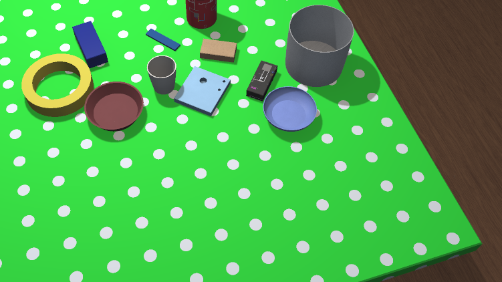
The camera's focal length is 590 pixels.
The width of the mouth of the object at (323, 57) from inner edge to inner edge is 9.7 cm.
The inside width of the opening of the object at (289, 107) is 8.1 cm.
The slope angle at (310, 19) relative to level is 89°.
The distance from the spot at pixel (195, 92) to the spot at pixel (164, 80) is 5.8 cm.
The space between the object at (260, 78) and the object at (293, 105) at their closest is 0.7 cm.
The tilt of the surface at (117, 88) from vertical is 26°.
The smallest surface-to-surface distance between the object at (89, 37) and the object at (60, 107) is 0.5 cm.
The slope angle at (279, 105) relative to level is 2°.
